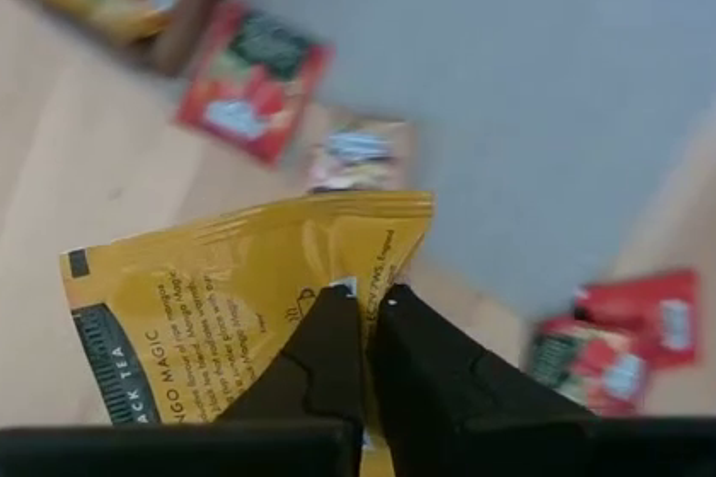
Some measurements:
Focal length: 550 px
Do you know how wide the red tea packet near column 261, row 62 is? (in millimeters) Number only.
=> 64
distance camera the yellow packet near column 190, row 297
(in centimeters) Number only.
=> 10.7
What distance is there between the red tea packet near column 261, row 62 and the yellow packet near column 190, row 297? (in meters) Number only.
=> 0.229
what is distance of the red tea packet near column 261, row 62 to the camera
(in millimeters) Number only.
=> 314
